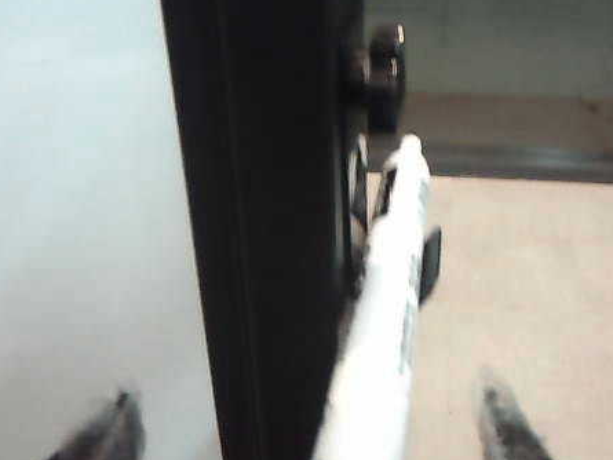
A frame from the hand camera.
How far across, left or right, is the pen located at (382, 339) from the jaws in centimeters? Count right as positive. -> +1.1
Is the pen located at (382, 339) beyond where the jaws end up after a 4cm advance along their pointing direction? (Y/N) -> N.
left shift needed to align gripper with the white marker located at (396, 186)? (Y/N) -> N.
